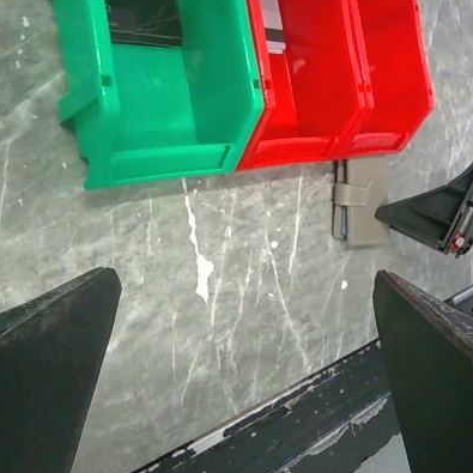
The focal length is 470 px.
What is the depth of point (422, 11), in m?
0.650
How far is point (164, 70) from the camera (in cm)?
37.9
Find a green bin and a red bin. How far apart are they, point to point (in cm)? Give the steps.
Green bin: pixel (156, 111), depth ≈ 37.1 cm
Red bin: pixel (315, 94), depth ≈ 44.9 cm
Gap in the image plane ≈ 13.9 cm
Depth gap = 44.9 - 37.1 = 7.8 cm
Total distance = √(gap in the image plane² + depth gap²) = √(13.9² + 7.8²) = 15.9 cm
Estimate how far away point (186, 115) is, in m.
0.388
